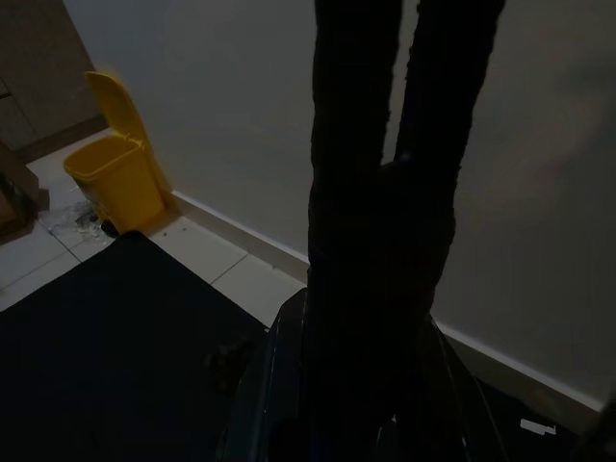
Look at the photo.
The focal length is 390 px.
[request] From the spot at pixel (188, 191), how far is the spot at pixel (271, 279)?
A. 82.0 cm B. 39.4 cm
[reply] B
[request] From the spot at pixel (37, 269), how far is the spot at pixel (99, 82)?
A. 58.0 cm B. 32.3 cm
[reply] A
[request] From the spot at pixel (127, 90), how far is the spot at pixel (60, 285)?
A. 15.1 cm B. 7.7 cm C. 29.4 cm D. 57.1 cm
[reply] D
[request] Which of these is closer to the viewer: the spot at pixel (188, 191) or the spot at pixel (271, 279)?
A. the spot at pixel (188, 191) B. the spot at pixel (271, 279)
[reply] B
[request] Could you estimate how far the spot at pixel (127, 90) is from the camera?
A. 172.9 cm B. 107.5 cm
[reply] B
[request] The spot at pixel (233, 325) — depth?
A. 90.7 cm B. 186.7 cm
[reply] A
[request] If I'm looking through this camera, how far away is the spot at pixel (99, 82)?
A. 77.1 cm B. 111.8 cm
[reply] B
